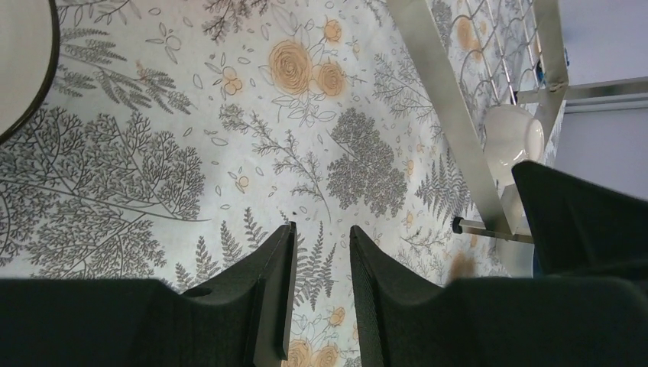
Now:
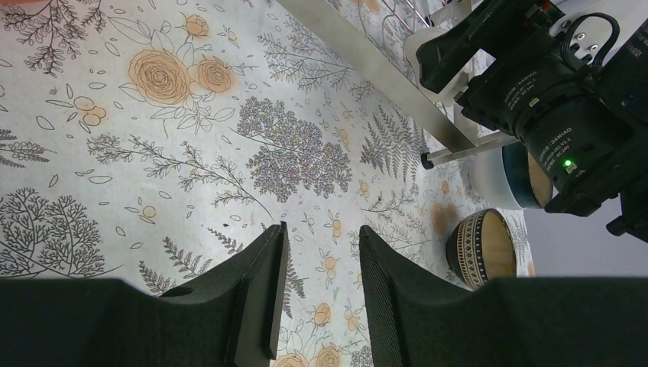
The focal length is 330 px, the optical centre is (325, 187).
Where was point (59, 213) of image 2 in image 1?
[183, 160]
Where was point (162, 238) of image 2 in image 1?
[245, 208]
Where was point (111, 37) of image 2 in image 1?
[268, 21]
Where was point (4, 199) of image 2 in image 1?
[151, 136]
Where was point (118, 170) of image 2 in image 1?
[234, 139]
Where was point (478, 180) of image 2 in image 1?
[505, 246]
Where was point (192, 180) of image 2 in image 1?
[283, 166]
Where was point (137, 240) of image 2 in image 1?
[227, 202]
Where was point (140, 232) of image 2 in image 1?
[232, 196]
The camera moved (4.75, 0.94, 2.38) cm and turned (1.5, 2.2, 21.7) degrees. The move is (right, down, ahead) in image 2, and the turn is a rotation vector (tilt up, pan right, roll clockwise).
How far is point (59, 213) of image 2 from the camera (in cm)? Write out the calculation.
In image 1: (183, 160)
Lens distortion: small
Without the rotation = (183, 160) rotated by (-1.5, -2.2, -21.7) degrees = (170, 226)
Parallax in x = 170 - 59 = 111 px
Pixels from centre = 170 - 325 = -155 px
Depth = (focal length * move right - pixels from centre * move ahead) / parallax = (330 * 4.75 - (-155) * 2.38) / 111 = (1567.5 - (-368.9)) / 111 = 1936.4 / 111 = 17.4 cm
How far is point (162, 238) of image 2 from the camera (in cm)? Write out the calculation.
In image 1: (245, 208)
Lens distortion: small
Without the rotation = (245, 208) rotated by (-1.5, -2.2, -21.7) degrees = (247, 248)
Parallax in x = 247 - 162 = 85 px
Pixels from centre = 247 - 325 = -78 px
Depth = (focal length * move right - pixels from centre * move ahead) / parallax = (330 * 4.75 - (-78) * 2.38) / 85 = (1567.5 - (-185.64)) / 85 = 1753.14 / 85 = 20.6 cm
